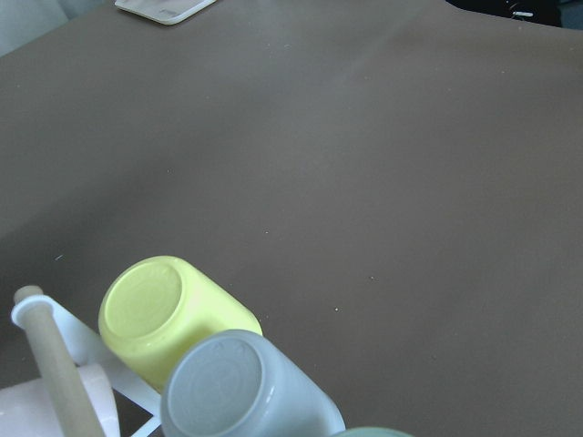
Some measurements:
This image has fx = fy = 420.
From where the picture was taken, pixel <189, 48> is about 79 cm away.
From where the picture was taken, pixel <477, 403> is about 29 cm away.
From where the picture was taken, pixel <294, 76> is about 64 cm away.
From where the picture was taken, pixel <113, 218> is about 52 cm away.
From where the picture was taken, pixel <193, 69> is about 73 cm away.
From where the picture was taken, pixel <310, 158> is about 50 cm away.
